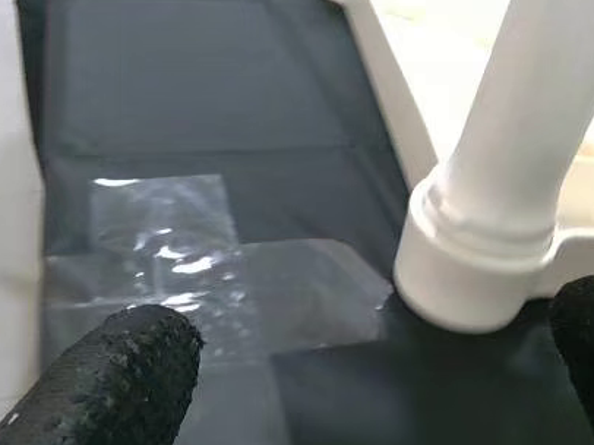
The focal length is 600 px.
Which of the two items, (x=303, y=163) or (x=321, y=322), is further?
(x=303, y=163)

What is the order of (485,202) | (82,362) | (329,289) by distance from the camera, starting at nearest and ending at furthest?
(82,362)
(485,202)
(329,289)

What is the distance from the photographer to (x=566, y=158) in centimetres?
17.9

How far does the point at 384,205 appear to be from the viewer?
258 millimetres

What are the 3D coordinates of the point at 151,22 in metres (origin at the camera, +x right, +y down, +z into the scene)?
(-0.086, -0.118, 0.371)

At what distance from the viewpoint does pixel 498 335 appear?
0.206 meters

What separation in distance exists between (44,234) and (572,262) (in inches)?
7.63

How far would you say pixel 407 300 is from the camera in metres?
0.217

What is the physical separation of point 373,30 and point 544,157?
0.185 meters

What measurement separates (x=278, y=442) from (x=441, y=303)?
7.6cm

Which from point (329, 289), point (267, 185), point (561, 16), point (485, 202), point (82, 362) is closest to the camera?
point (82, 362)

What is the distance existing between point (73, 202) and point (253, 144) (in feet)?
0.278

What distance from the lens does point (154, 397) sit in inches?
3.20

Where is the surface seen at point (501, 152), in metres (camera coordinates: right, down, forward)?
(0.062, -0.021, 0.179)

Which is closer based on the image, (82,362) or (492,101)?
(82,362)

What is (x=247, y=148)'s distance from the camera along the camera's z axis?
282 mm

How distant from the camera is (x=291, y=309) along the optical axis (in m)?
0.210

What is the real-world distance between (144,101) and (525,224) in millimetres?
198

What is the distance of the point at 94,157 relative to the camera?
26.8cm

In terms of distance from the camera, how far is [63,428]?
6.3 centimetres

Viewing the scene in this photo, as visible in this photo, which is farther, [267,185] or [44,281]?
[267,185]

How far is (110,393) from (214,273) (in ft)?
0.494

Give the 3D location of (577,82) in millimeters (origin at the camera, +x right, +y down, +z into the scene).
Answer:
(76, -38, 161)
